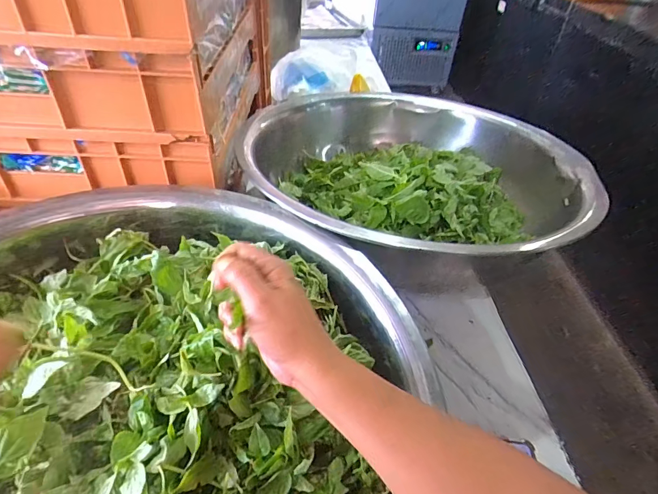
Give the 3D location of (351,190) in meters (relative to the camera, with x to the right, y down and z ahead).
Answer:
(0.041, -0.101, 0.702)

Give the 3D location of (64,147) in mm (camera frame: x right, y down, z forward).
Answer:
(-365, -137, 545)

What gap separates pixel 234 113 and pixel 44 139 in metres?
0.308

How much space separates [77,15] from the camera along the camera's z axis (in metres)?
0.433

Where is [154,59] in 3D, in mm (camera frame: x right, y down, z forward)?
(-208, -222, 470)

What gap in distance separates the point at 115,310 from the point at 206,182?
23.2 cm

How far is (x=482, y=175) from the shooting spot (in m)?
0.870

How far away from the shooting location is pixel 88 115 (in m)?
0.519

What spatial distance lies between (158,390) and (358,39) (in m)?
1.909

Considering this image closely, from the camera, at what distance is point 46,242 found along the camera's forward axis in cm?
53.6

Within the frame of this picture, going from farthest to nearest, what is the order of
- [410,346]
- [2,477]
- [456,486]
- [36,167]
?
[36,167], [410,346], [2,477], [456,486]

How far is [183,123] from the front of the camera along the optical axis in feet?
1.696

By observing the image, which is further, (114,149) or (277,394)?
(114,149)

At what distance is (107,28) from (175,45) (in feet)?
0.237

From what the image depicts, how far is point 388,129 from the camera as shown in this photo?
93.1cm

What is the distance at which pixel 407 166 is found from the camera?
0.668 meters

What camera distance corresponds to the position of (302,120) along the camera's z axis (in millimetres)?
751

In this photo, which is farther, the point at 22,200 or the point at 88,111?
the point at 22,200

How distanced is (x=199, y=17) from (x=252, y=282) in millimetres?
372

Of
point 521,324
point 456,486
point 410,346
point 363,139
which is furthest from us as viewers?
point 363,139

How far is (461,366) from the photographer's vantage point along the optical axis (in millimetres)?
572

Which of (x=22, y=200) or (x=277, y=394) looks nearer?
(x=277, y=394)

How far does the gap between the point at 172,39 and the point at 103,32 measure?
2.97 inches
